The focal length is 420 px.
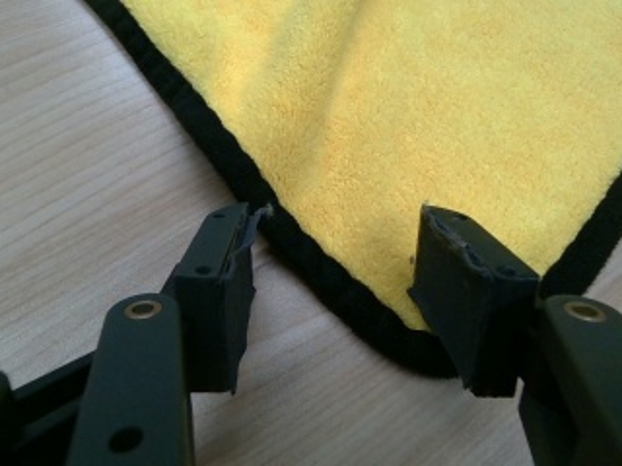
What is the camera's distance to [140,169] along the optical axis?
12.6 cm

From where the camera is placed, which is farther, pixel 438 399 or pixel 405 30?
pixel 405 30

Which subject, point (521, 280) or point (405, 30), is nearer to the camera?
point (521, 280)

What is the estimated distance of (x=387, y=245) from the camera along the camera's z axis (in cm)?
11.0

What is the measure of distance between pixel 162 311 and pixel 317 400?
50 millimetres

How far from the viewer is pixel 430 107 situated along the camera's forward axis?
0.471ft

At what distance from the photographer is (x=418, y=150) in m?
0.134

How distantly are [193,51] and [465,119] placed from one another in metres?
0.096

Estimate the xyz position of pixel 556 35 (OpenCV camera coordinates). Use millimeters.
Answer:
(94, -76, 165)

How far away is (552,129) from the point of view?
0.145 meters

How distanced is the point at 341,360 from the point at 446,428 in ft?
0.093

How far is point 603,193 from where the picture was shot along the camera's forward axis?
0.135 metres

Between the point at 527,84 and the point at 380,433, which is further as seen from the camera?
the point at 527,84

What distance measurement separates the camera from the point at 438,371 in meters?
0.104

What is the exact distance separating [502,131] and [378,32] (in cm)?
5.8

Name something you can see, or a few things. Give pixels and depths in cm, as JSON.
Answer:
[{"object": "cloth", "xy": [465, 125], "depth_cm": 14.2}]

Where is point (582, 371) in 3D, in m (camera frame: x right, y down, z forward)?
(0.035, 0.018, 0.056)

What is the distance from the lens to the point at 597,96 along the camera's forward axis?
154 millimetres
